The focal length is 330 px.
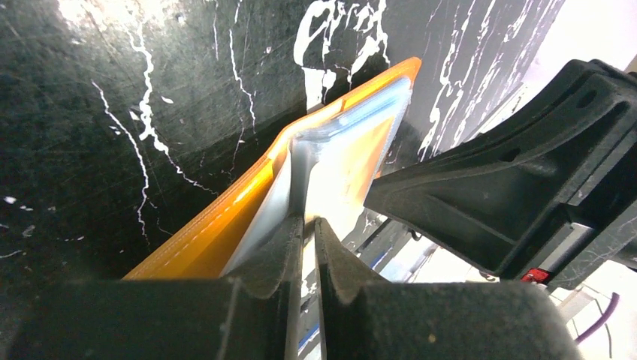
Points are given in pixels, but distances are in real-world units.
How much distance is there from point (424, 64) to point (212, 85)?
0.143 metres

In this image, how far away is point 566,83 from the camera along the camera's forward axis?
0.142 m

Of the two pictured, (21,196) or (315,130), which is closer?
(21,196)

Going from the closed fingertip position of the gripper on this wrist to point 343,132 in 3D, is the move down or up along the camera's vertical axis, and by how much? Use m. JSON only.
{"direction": "up", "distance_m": 0.037}

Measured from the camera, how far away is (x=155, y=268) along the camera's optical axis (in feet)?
0.287

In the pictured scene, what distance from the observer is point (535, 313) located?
31mm

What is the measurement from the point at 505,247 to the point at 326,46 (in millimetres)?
133

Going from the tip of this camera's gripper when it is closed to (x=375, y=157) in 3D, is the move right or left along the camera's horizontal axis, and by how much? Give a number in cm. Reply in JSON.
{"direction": "right", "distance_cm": 3.3}

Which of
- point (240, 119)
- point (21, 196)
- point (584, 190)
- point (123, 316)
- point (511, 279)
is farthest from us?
point (511, 279)

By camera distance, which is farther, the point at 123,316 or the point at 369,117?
the point at 369,117

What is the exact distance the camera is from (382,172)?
0.766 ft

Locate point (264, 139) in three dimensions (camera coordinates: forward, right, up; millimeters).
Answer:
(114, -17, 15)

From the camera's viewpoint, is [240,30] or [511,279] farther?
[511,279]

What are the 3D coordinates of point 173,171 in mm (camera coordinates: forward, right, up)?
(91, -39, 3)

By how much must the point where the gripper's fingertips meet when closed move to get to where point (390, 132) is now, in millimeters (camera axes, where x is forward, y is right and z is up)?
(6, 40, 42)

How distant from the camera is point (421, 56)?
17.8 cm

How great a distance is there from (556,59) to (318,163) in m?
0.622

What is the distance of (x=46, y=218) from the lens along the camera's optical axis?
7.1 cm

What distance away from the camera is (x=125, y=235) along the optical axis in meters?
0.089

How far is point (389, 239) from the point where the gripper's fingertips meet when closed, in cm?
26.4

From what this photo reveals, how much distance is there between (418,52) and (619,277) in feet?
1.207

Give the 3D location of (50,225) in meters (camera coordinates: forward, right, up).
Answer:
(0.072, -0.059, -0.010)

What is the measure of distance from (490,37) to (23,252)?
1.030 feet

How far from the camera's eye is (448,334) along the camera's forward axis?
1.18 inches

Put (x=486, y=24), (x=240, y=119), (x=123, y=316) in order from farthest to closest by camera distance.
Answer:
(x=486, y=24)
(x=240, y=119)
(x=123, y=316)

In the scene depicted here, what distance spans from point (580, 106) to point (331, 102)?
100 mm

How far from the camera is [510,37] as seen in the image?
1.040 ft
